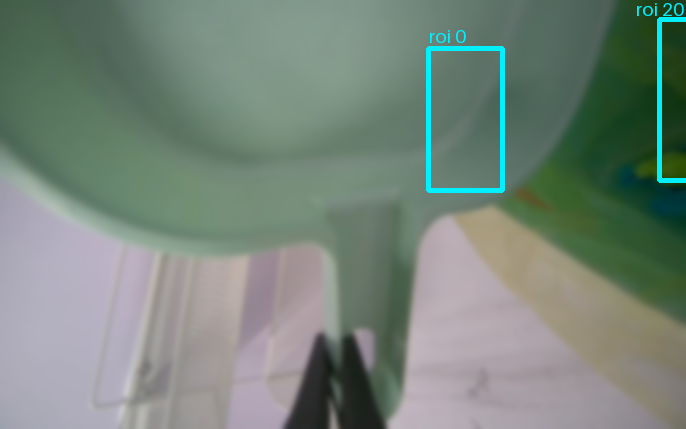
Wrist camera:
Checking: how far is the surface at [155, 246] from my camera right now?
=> Approximately 5.0 centimetres.
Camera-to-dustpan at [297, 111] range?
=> Approximately 6.8 centimetres.
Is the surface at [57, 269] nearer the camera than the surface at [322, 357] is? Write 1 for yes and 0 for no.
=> 0
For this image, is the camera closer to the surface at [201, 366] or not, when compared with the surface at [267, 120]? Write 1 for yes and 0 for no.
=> 0
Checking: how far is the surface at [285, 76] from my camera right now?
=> Approximately 6.3 centimetres.
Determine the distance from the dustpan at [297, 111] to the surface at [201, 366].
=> Approximately 26.1 centimetres.
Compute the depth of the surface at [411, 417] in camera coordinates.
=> Approximately 40.6 centimetres.
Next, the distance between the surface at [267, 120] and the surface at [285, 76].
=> Approximately 1.1 centimetres.
